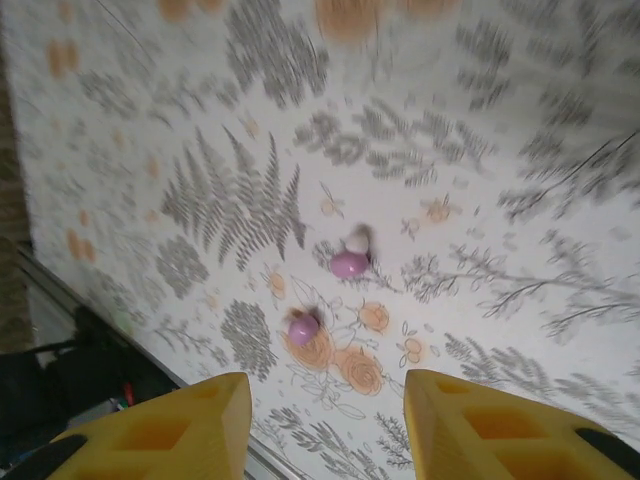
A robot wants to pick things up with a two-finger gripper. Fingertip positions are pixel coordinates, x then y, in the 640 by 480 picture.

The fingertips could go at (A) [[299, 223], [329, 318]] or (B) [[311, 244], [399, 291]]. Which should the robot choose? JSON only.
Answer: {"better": "B", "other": "misses"}

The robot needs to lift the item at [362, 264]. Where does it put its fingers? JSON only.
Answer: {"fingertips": [[340, 229], [368, 293]]}

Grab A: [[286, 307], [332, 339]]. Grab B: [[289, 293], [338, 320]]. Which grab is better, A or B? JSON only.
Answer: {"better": "A", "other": "misses"}

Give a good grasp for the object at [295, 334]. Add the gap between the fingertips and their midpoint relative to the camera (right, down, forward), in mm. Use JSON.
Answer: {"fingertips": [[293, 300], [323, 354]], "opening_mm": 38, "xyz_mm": [-9, 55, 245]}

